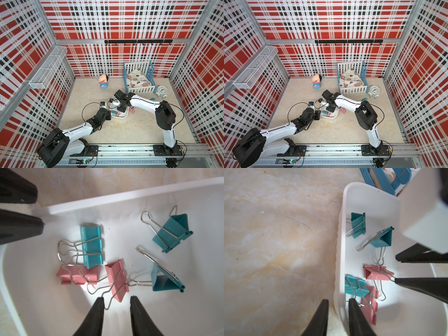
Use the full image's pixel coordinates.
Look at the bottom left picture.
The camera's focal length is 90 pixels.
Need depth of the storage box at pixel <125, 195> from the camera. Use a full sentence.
From the look of it, the storage box at pixel <125, 195> is 3.0 inches from the camera.
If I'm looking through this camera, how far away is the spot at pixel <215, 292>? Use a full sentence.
The camera depth at the spot at pixel <215, 292> is 5.1 inches.
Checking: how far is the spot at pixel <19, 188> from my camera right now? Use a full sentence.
Seen from the camera, the spot at pixel <19, 188> lies at a depth of 2.7 inches.
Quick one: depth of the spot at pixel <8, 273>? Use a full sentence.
Measured from the camera, the spot at pixel <8, 273> is 3.2 inches away.
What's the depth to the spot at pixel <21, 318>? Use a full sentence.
The photo places the spot at pixel <21, 318> at a depth of 3.4 inches.
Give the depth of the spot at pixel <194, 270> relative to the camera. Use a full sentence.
In this image, the depth of the spot at pixel <194, 270> is roughly 6.2 inches.
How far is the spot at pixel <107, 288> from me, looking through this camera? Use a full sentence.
The photo places the spot at pixel <107, 288> at a depth of 6.2 inches.
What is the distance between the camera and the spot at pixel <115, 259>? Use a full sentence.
The range from the camera to the spot at pixel <115, 259> is 5.9 inches.
